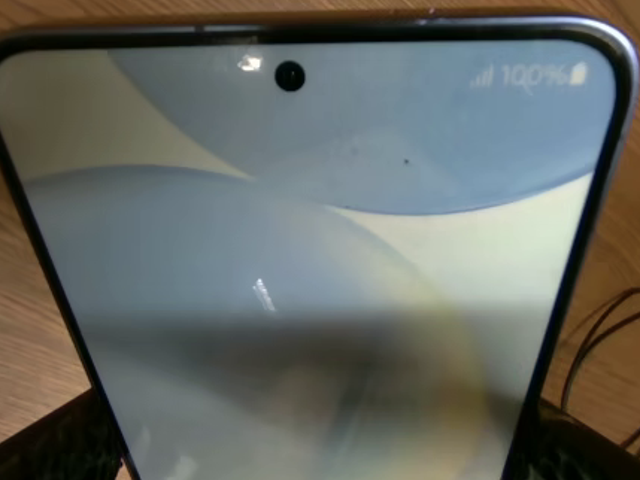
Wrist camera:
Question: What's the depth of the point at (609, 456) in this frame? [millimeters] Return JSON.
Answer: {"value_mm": 67}

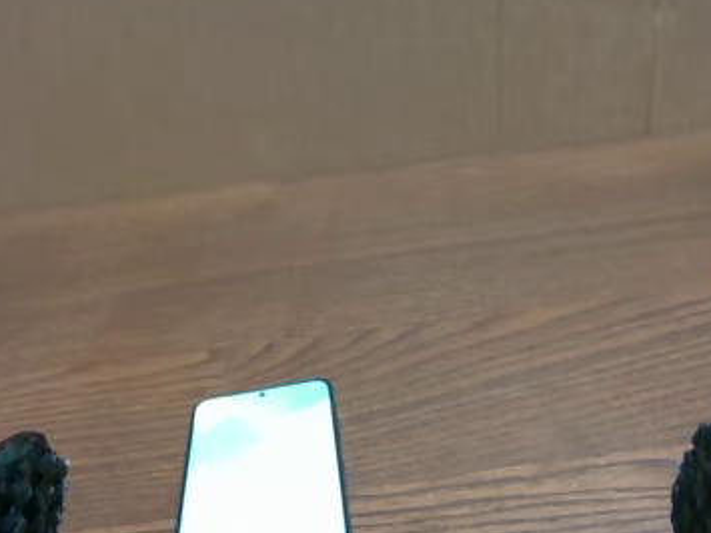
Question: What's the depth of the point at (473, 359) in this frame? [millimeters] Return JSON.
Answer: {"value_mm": 374}

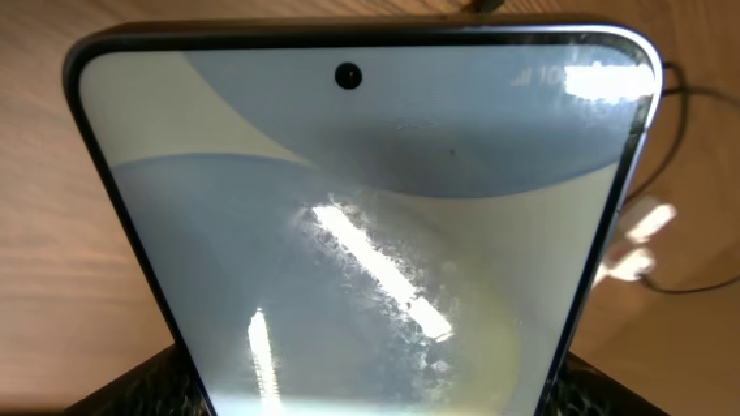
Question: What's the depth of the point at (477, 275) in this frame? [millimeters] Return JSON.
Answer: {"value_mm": 67}

